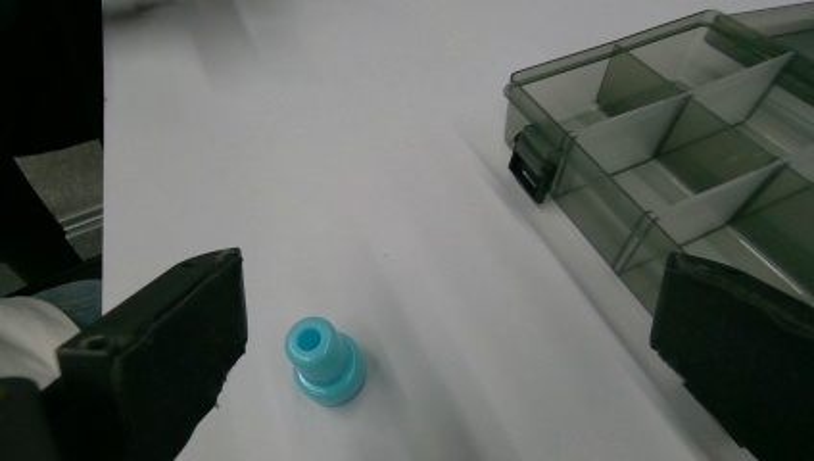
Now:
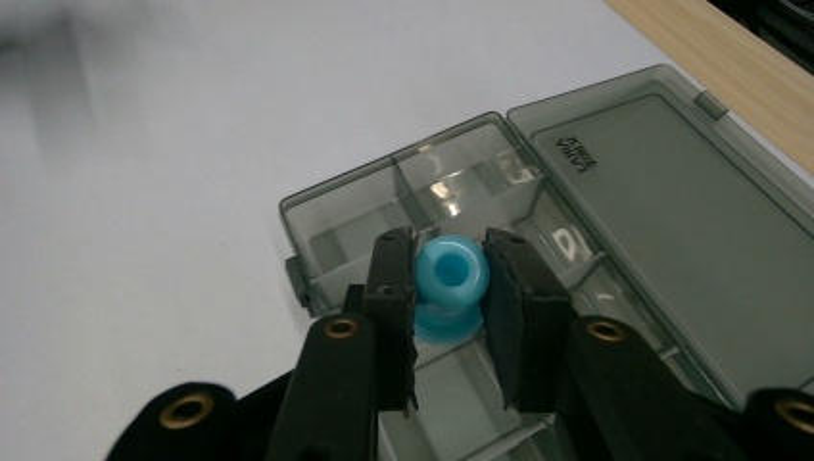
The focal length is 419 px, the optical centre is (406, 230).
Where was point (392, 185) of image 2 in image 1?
[597, 89]
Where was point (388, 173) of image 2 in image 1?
[602, 69]
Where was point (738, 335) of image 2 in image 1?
out of view
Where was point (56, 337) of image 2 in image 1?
[245, 225]
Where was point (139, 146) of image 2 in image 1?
[307, 72]
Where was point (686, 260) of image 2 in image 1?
out of view
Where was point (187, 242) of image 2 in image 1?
[374, 145]
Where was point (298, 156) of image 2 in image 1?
[476, 77]
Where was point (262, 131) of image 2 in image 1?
[432, 59]
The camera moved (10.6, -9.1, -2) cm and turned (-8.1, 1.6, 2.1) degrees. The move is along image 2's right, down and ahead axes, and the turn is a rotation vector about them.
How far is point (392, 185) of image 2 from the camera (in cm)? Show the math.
In image 1: (597, 89)
Lens distortion: small
Corrected for the turn = (597, 89) rotated by (8.1, -1.6, -2.1) degrees = (588, 14)
Parallax in x = 588 - 392 = 196 px
Pixels from centre = 588 - 406 = 182 px
Depth = (focal length * move right - pixels from centre * move ahead) / parallax = (419 * 10.6 - 182 * (-2)) / 196 = (4441.4 - (-364)) / 196 = 4805.4 / 196 = 24.5 cm
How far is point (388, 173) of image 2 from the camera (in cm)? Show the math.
In image 1: (602, 69)
Lens distortion: small
Corrected for the turn = (602, 69) rotated by (8.1, -1.6, -2.1) degrees = (593, -8)
Parallax in x = 593 - 388 = 205 px
Pixels from centre = 593 - 406 = 187 px
Depth = (focal length * move right - pixels from centre * move ahead) / parallax = (419 * 10.6 - 187 * (-2)) / 205 = (4441.4 - (-374)) / 205 = 4815.4 / 205 = 23.5 cm
